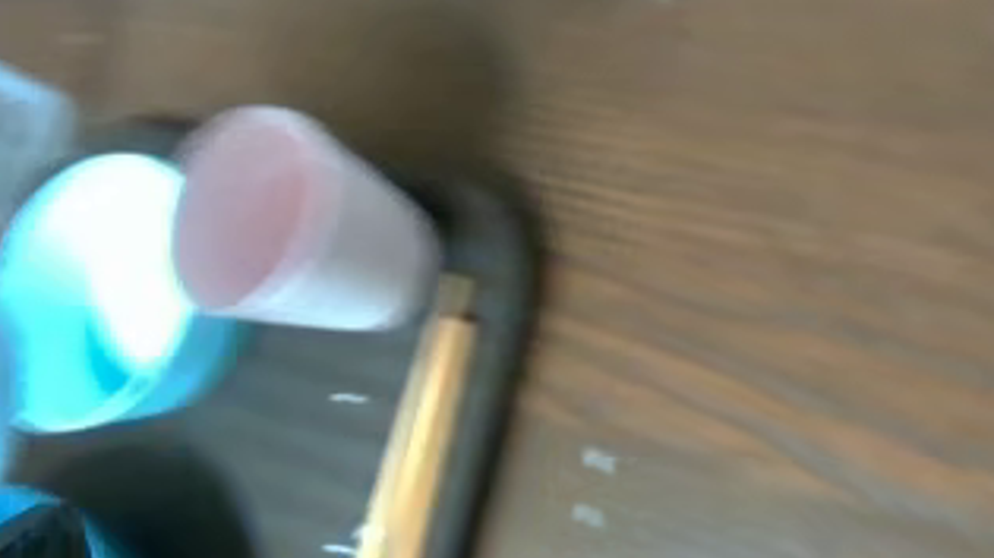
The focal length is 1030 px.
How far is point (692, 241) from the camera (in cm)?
38.0
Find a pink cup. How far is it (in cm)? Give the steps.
Location: (301, 238)
Edge pixels: (179, 206), (433, 231)
Apparent span = √((433 - 179)² + (231 - 206)²) = 255 px
Physical span ≈ 9.5 cm
Distance from the camera = focal length · physical span / apparent span = 1030 · 9.5 / 255 = 38.4 cm
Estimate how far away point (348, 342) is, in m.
0.43
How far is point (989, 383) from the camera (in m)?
0.32
